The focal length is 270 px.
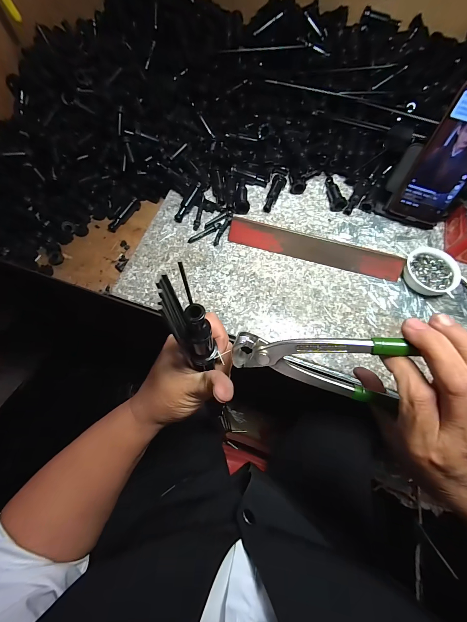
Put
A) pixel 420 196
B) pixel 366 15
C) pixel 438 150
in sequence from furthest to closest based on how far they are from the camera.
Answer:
pixel 366 15, pixel 420 196, pixel 438 150

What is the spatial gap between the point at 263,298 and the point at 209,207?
0.586 feet

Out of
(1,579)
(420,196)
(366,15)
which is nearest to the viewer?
(1,579)

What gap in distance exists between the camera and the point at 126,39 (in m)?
0.469

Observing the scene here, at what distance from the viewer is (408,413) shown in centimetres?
17.8

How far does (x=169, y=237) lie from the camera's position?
426 millimetres

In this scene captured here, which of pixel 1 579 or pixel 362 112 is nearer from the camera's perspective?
pixel 1 579

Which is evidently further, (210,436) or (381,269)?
(210,436)

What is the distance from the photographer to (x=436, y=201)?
1.372 ft

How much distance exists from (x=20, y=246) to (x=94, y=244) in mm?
106

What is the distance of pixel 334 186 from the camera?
469 millimetres

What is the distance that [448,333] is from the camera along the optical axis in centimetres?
17.5

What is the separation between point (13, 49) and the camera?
0.405 m

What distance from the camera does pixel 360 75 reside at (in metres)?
0.455

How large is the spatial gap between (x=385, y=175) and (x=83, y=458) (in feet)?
1.904

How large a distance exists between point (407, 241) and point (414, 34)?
0.353 m

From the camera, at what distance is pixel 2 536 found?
236mm

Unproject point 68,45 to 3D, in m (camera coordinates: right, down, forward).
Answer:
(-0.259, -0.417, 0.431)

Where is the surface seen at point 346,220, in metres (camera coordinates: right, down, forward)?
(0.188, -0.151, 0.457)

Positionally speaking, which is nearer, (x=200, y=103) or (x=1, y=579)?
(x=1, y=579)

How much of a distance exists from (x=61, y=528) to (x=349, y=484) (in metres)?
0.381

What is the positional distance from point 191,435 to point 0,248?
427 mm

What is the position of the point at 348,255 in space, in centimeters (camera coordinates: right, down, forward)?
(17.0, -8.2, 40.7)
